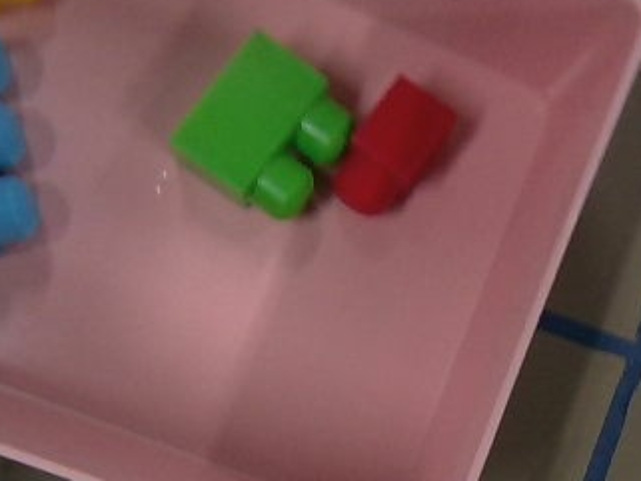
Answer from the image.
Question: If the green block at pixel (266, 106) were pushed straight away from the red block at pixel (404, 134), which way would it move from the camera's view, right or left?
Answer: left

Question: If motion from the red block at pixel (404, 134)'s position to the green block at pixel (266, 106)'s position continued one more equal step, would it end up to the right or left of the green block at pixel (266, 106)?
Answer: left

